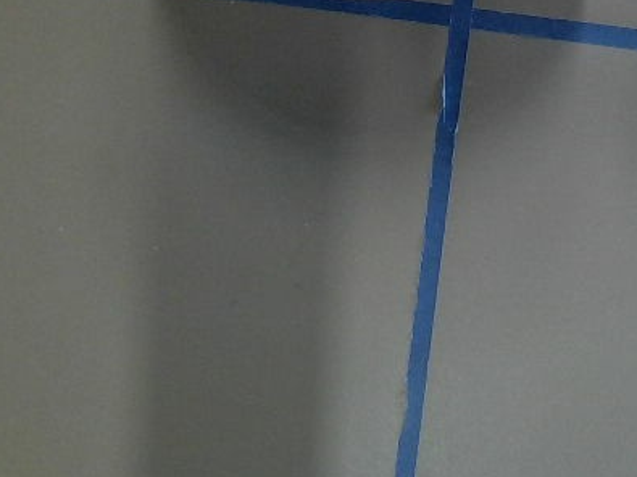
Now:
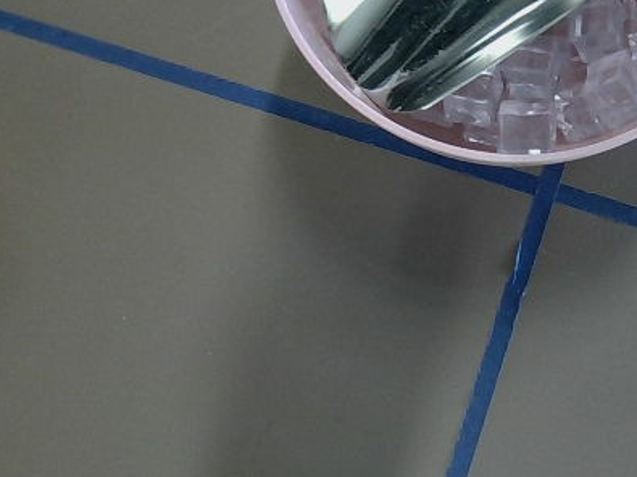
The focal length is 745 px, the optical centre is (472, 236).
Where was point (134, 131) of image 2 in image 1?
[17, 35]
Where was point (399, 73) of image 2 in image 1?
out of view
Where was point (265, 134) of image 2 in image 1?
[154, 12]
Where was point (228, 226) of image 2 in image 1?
[141, 117]
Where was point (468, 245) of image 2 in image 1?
[391, 91]
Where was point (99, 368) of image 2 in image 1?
[49, 283]
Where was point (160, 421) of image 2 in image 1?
[124, 321]
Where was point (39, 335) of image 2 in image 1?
out of view
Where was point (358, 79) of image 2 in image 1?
out of view
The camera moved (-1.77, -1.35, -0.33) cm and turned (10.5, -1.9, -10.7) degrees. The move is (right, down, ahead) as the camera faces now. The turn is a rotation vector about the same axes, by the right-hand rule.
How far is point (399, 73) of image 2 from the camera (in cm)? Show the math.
Same point in image 1: out of view, so can't triangulate
Estimated depth ≈ 32.0 cm
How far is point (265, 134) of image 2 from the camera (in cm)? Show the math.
Same point in image 1: (154, 12)
Lens distortion: small
Corrected for the turn = (154, 12) rotated by (-10.5, 1.9, 10.7) degrees = (228, 107)
Disparity in x = 228 - 265 = -37 px
Pixels from centre = 228 - 472 = -244 px
Depth = (focal length · move right - pixels from centre · move ahead) / disparity = (745 · (-1.77) - (-244) · (-0.33)) / (-37) = (-1318.65 - 80.52) / (-37) = -1399.17 / (-37) = 37.8 cm
